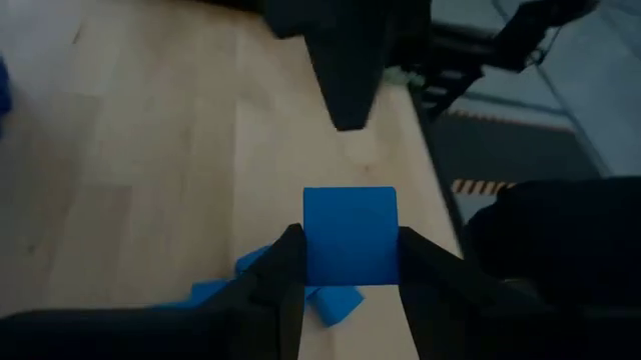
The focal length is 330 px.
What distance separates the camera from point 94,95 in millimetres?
317

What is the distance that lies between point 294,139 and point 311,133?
24 millimetres

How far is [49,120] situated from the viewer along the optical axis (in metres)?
0.291

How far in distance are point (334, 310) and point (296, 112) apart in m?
0.233

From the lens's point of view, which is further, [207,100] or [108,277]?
[207,100]

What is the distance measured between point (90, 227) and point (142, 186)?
5.1 cm

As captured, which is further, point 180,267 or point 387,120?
point 387,120

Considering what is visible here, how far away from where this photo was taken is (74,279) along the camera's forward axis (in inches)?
9.31

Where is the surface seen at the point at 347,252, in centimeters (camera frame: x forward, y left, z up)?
(9.8, -0.7, -2.1)

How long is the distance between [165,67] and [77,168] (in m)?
0.150

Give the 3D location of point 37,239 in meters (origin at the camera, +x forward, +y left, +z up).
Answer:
(0.242, 0.215, -0.043)

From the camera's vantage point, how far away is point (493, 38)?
593 mm

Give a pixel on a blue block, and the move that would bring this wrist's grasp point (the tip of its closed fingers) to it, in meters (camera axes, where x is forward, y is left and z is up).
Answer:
(350,235), offset (-0.011, 0.002, 0.003)

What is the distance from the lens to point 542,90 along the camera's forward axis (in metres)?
2.156

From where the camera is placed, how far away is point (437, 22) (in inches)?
21.92

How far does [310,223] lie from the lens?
0.325 feet

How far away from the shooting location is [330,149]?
378mm

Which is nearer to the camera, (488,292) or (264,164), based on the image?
(488,292)
